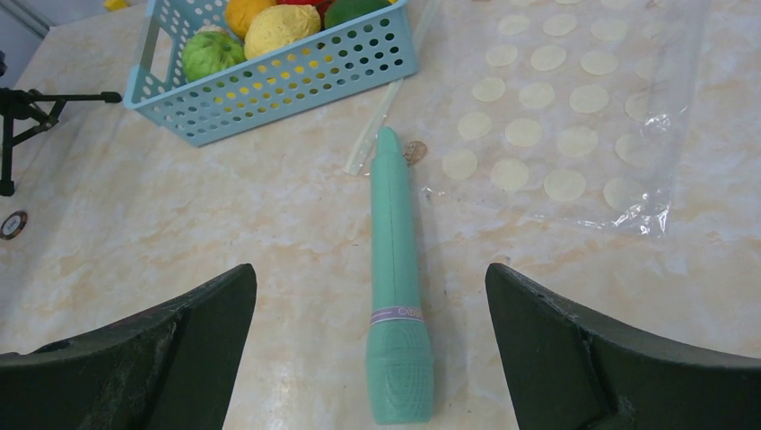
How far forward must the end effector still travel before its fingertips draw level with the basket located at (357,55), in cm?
26.4 centimeters
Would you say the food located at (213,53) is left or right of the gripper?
Left
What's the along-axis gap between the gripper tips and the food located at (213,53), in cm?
31.3 centimeters
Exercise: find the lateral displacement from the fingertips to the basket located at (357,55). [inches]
0.7 inches left
